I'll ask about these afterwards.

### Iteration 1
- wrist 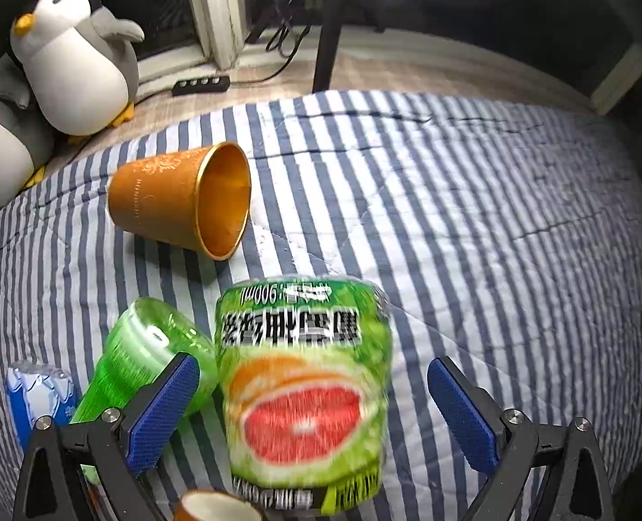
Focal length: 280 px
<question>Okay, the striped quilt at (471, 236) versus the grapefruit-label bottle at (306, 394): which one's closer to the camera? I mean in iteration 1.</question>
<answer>grapefruit-label bottle</answer>
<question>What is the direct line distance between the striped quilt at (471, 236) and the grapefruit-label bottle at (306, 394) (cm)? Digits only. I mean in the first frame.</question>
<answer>18.7</answer>

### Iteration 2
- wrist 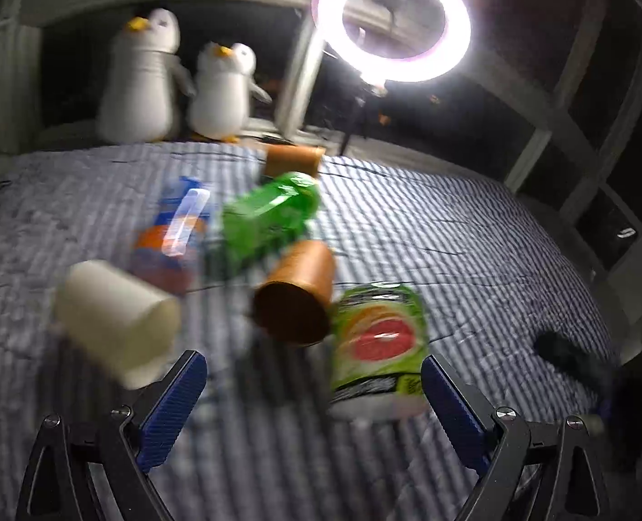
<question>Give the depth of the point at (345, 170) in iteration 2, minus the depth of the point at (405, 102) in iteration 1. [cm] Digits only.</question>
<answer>28.9</answer>
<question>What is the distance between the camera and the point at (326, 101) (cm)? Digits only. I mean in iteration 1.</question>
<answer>23.4</answer>
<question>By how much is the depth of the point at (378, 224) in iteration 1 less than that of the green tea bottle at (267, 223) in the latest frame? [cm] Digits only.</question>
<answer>8.9</answer>
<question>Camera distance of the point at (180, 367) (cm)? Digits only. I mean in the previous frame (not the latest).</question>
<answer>9.2</answer>
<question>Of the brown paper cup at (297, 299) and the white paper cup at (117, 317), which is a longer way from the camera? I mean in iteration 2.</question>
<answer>brown paper cup</answer>
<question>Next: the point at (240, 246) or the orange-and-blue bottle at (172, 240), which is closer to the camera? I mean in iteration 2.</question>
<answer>orange-and-blue bottle at (172, 240)</answer>
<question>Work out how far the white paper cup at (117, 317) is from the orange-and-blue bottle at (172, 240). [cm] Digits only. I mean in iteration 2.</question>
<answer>9.3</answer>
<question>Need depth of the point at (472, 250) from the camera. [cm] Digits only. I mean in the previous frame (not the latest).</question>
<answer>20.5</answer>
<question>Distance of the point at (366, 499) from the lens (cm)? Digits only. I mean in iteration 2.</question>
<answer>16.4</answer>
